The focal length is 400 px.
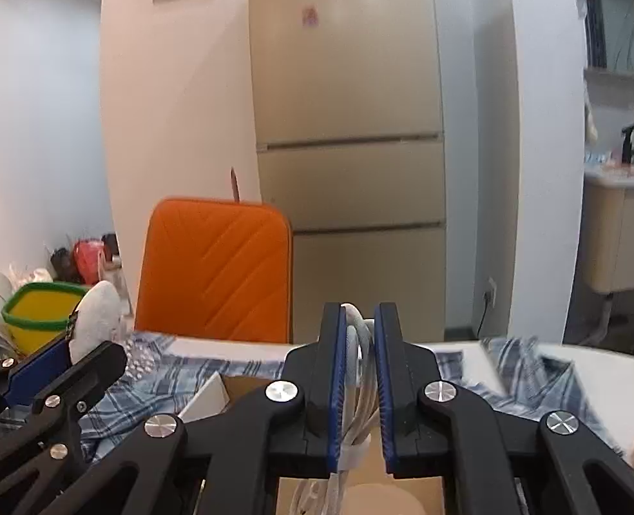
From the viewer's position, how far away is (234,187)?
1.541 meters

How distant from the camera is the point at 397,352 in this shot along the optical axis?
95 mm

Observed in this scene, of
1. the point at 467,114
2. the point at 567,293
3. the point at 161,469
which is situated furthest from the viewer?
the point at 467,114

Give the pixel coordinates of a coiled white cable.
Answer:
[356, 357]

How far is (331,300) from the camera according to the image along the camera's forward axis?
119.4cm

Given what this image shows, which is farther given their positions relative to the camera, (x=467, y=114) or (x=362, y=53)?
(x=467, y=114)

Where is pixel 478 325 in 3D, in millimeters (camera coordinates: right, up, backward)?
(695, -312, -1613)

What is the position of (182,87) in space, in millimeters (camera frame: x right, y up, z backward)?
(-593, 706, -1516)

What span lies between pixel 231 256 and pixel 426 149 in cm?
65.8

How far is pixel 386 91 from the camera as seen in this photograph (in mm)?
972

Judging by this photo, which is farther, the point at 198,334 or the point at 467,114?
the point at 467,114

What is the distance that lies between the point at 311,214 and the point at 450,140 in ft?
2.498

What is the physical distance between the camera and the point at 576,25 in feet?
2.868

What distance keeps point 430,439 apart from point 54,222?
3454 mm

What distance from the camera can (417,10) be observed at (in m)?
0.888

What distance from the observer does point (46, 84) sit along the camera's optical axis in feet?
7.817

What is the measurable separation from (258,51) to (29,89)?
2.531 metres

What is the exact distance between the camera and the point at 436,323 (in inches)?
46.52
